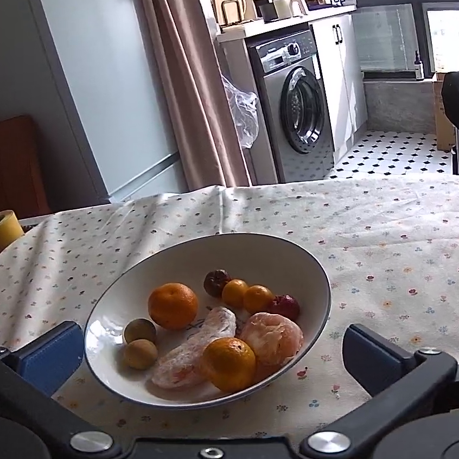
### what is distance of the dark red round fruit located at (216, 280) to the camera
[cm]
About 37.5 cm

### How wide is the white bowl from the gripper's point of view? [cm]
About 20.4 cm

